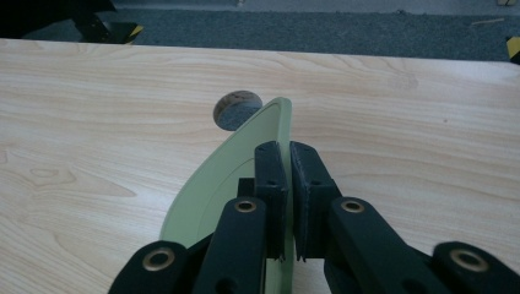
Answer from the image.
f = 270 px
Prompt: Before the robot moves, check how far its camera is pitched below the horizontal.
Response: about 58°

